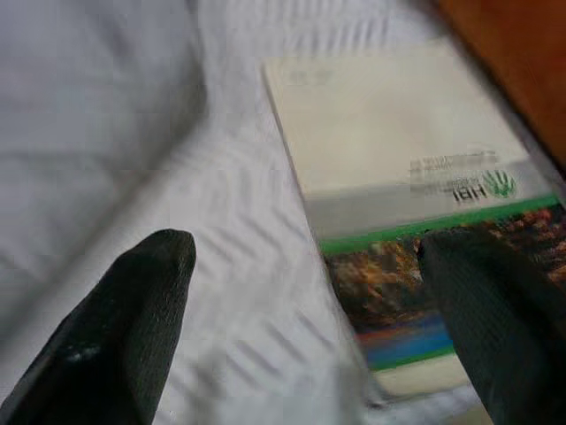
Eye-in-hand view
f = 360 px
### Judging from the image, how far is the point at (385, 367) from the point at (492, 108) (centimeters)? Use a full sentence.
The direct distance between the point at (385, 367) and the point at (492, 108) works out to 23.2 cm.

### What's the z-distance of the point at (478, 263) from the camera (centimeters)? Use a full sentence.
The depth of the point at (478, 263) is 7.4 cm.

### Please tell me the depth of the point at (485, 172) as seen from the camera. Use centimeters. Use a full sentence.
The range from the camera to the point at (485, 172) is 27.4 cm.

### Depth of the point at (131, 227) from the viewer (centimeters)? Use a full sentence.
In this image, the depth of the point at (131, 227) is roughly 22.6 cm.

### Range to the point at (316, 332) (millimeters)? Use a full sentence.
From the viewpoint of this photo, the point at (316, 332) is 211 mm away.

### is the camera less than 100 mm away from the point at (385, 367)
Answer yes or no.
no

